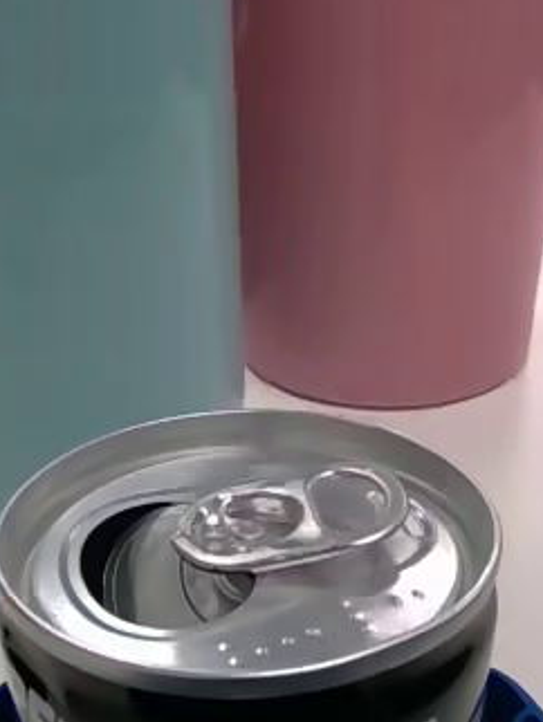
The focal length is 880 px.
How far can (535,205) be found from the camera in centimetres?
37.9

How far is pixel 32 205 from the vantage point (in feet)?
0.752

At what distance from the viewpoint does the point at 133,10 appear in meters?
0.223

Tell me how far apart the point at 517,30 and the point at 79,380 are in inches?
8.12

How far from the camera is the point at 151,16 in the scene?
22.7cm

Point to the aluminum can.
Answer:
(247, 718)

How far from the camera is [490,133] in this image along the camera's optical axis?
1.122 feet

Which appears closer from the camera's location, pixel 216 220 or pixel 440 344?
pixel 216 220

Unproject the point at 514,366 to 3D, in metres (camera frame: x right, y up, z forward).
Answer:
(0.115, -0.003, 0.419)

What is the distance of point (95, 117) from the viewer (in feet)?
0.743

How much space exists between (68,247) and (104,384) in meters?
0.045

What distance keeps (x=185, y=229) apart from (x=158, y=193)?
0.017 metres

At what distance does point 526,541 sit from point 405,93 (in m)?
0.169

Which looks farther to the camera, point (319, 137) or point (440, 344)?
point (440, 344)

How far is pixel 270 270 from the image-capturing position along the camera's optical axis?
0.385 meters

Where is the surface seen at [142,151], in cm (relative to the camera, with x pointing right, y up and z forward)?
(-3.5, 5.6, 23.9)

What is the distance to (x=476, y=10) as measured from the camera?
316 mm

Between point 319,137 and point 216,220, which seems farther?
point 319,137
